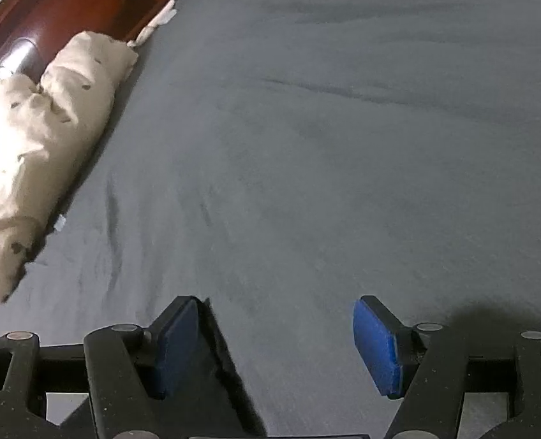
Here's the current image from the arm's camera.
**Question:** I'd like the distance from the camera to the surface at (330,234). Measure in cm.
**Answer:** 26.3 cm

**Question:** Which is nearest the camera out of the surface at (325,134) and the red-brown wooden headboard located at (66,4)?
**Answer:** the surface at (325,134)

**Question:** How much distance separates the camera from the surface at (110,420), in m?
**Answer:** 0.063 m

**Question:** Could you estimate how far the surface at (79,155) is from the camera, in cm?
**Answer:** 88.5 cm

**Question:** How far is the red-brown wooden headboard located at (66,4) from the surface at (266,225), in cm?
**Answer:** 180.2 cm

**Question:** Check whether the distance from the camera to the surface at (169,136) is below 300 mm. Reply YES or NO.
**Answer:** NO

